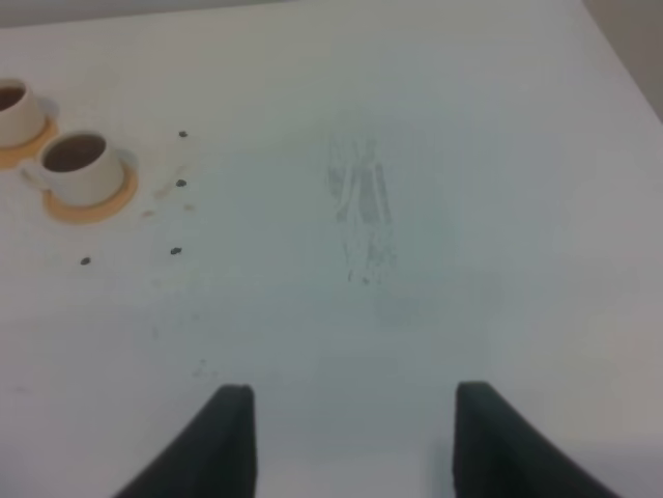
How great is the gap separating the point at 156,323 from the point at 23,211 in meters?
0.166

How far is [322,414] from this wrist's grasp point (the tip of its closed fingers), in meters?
0.276

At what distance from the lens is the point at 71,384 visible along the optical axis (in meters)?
0.408

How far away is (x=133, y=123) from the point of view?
57.0 centimetres

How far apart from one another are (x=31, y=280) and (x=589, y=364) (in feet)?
1.276

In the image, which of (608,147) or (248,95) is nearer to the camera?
(608,147)

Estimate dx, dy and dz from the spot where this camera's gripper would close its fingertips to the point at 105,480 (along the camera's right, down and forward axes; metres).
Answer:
(-0.037, 0.005, -0.025)

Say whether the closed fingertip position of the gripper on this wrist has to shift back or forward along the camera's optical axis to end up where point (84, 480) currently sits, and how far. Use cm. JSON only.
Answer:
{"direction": "back", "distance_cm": 3.1}

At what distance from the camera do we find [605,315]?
42.5 centimetres

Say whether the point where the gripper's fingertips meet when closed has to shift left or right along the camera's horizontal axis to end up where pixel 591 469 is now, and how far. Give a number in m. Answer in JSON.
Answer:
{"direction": "right", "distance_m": 0.039}

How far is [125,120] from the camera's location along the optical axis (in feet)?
1.881

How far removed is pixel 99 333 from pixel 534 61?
0.454 m

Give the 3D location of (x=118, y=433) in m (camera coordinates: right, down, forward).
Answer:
(-0.034, 0.029, 0.100)

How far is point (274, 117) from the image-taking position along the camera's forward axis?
0.568 m

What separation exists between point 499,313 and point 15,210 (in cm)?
38.2

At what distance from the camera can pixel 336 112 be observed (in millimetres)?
569

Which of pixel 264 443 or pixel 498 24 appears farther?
pixel 498 24

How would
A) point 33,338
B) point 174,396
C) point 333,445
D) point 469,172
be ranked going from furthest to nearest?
point 469,172 → point 33,338 → point 174,396 → point 333,445

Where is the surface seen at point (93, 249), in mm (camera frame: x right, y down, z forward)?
(-181, -1, 479)

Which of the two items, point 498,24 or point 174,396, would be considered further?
point 498,24

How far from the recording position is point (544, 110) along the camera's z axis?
559 millimetres

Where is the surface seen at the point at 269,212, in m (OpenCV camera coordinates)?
(-0.050, -0.030, 0.496)

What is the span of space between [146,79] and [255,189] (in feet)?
0.625

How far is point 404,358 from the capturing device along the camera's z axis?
409mm

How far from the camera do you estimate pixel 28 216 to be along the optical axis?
503 mm

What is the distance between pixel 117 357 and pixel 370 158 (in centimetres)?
25.4

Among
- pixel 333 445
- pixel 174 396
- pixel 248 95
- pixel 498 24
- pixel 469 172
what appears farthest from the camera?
pixel 498 24
